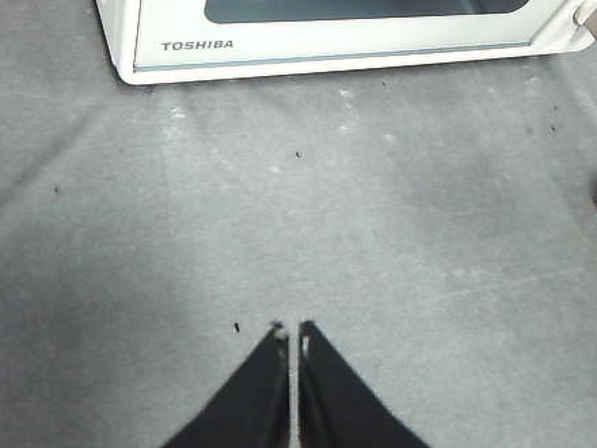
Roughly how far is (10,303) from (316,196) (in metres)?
0.178

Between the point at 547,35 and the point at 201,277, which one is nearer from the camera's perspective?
the point at 201,277

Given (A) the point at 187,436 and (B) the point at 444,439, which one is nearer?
(A) the point at 187,436

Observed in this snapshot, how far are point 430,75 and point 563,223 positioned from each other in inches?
5.61

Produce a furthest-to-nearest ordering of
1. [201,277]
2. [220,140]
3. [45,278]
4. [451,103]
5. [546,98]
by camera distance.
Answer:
[546,98], [451,103], [220,140], [201,277], [45,278]

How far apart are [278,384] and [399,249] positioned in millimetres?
292

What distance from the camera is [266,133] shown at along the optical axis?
1.272 ft

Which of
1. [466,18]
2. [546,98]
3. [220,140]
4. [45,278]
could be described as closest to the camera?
[45,278]

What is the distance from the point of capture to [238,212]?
0.355m

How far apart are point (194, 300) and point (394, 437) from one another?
25.4 centimetres

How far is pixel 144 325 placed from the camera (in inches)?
12.24

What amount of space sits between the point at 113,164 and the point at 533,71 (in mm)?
345

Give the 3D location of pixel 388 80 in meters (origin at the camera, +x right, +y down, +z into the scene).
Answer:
(0.066, -0.104, 0.443)

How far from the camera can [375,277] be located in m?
0.364

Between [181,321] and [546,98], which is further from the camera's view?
[546,98]

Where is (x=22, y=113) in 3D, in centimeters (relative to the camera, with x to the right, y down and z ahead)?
(-15.4, -6.2, 34.3)

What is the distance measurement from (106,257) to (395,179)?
188 mm

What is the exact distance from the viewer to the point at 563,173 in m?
0.454

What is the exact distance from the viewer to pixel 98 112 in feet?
1.173

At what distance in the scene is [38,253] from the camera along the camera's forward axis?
311 mm

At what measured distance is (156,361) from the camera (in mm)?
305

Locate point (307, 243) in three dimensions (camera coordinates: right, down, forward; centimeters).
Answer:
(0.5, 1.1, 36.0)

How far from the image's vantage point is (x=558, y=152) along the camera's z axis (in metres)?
0.463
